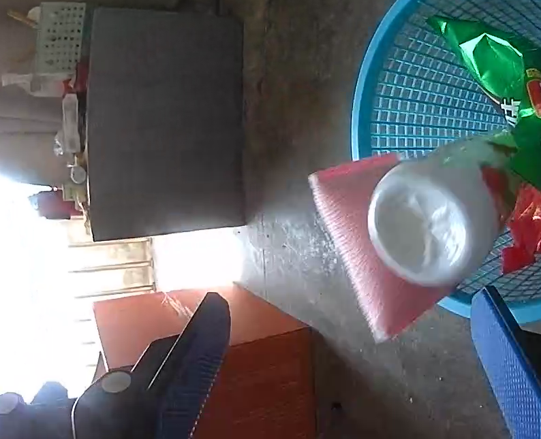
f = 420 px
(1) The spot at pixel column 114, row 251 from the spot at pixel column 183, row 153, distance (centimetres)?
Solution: roughly 154 cm
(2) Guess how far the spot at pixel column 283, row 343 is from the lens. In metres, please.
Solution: roughly 0.86 m
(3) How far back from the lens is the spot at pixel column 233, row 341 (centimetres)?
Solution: roughly 83 cm
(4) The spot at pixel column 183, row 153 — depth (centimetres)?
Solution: roughly 102 cm
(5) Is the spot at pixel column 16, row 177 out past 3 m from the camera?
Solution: no
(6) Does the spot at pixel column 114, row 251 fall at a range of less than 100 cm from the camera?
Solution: no
